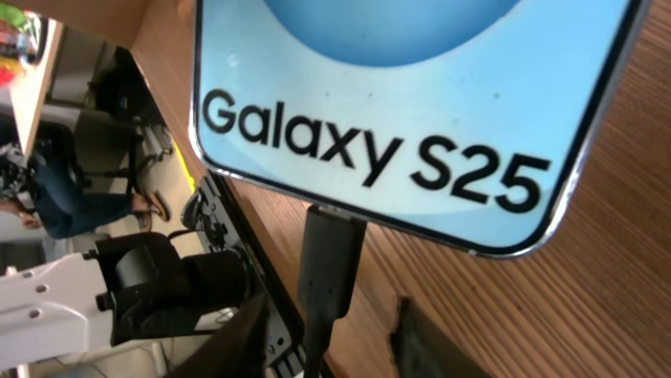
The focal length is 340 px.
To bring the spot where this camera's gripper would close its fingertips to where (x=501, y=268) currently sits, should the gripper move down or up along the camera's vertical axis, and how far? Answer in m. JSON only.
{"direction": "down", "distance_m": 0.022}

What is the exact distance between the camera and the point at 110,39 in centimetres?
61.5

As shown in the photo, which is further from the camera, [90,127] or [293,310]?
[90,127]

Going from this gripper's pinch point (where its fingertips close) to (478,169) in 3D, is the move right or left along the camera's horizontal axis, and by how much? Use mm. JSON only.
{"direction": "right", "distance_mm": 22}

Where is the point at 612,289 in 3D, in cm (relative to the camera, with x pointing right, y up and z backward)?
(16.8, -6.0, -20.1)

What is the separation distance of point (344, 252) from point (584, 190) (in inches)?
7.64

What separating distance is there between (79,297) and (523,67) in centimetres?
30.6

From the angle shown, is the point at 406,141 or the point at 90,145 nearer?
the point at 406,141

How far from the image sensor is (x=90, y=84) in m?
1.883

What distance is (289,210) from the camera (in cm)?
37.1

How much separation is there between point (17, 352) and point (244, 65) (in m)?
0.279

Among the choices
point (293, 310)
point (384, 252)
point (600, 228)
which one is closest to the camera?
point (600, 228)

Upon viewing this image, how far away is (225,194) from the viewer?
0.428 meters

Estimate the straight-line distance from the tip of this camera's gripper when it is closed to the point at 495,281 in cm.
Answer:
19.0

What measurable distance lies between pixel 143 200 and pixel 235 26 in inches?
94.66

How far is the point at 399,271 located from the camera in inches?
11.36

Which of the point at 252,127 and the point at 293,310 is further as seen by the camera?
the point at 293,310

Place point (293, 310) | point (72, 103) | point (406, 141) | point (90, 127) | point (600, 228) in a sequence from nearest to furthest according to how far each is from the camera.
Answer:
1. point (406, 141)
2. point (600, 228)
3. point (293, 310)
4. point (72, 103)
5. point (90, 127)

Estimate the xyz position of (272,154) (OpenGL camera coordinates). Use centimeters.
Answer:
(-1.1, 0.6, -6.4)

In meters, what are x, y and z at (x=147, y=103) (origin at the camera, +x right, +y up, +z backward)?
(-1.042, 0.476, -1.904)

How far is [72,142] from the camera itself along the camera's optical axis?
1.975m

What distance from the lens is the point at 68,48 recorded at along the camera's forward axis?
1742mm

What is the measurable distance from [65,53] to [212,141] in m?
2.264

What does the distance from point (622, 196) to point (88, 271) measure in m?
0.372

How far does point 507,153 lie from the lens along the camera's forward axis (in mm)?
49

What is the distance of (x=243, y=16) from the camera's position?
6.1cm

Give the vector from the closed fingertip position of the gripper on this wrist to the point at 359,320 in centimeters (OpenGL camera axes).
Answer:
(2.5, -8.7, -21.9)
